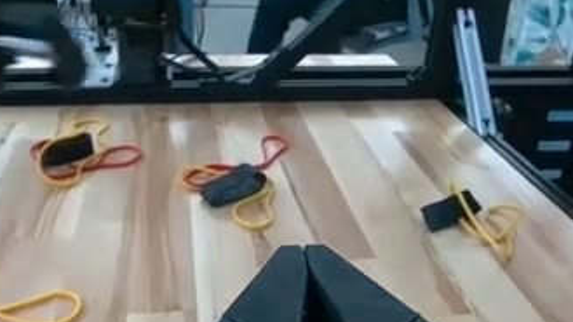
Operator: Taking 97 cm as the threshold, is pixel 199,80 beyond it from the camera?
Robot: No.
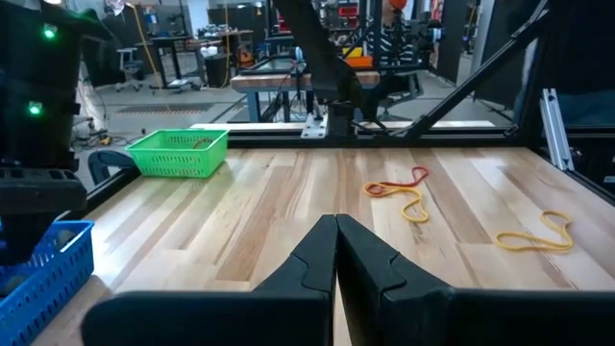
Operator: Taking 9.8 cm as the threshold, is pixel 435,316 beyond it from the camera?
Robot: No.
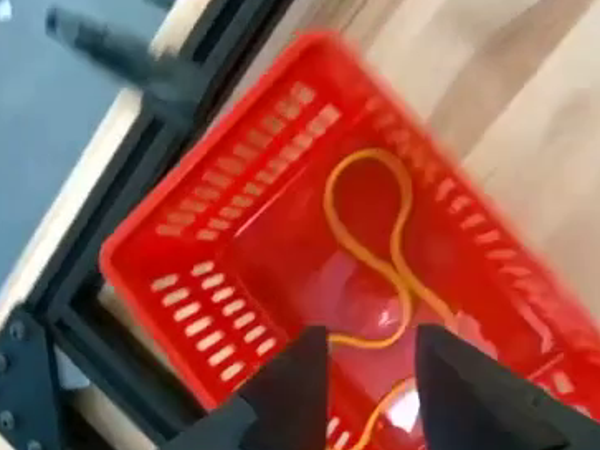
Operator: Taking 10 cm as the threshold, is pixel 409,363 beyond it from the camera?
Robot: Yes.
